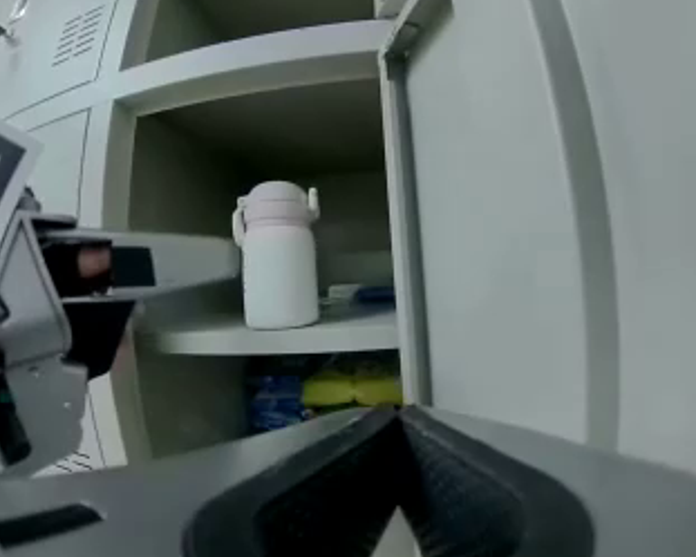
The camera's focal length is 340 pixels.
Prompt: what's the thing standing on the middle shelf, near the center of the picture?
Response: a white bottle with a handle

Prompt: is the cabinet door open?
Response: yes, it's open

Prompt: Tell me how far into the scene the cup near 276,256 sits, measured from the camera. Answer in a sentence.
Response: The depth is 298 millimetres.

Prompt: Check the photo: how much farther is point 359,381 than point 647,233? Answer in a sentence.
Response: My estimate is 442 millimetres.

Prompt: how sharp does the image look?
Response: it's a bit soft and blurry, without much fine detail.

Prompt: What's the spatial distance between point 609,3 and the cup near 276,256? Answer in a sentence.
Response: The distance is about 281 millimetres.

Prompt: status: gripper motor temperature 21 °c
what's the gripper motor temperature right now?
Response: the gripper motor is at 21 °c.

